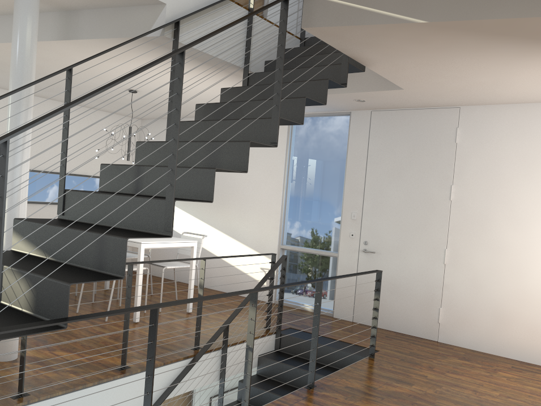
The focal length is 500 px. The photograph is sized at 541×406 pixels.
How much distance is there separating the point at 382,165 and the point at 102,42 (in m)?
2.86

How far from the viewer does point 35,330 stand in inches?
70.4

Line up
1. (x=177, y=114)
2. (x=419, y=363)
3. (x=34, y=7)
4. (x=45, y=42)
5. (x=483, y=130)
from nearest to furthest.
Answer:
1. (x=177, y=114)
2. (x=34, y=7)
3. (x=45, y=42)
4. (x=419, y=363)
5. (x=483, y=130)

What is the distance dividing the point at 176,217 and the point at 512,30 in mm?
4979

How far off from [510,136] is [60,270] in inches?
151

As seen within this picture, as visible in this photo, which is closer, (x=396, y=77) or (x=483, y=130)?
(x=396, y=77)

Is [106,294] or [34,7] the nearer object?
[34,7]

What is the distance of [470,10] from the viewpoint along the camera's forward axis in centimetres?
261

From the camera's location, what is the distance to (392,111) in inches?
199

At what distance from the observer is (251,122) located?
2.94 m

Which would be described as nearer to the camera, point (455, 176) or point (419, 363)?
point (419, 363)

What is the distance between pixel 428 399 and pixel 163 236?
6.87 ft

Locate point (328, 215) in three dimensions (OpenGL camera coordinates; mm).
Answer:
(640, -134, -5500)

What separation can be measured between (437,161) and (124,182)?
3077mm

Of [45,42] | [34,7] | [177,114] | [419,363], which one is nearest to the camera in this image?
[177,114]

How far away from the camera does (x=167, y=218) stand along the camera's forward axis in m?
2.25

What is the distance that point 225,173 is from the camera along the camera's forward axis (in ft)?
20.7

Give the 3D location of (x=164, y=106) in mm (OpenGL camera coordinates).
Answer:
(-1266, 1146, -6049)

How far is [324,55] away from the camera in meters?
3.82

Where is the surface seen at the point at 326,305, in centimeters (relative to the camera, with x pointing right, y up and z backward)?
(61, -113, -550)

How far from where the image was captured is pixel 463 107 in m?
4.64

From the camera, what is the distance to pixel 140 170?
9.07 feet

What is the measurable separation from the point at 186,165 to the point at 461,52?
182cm
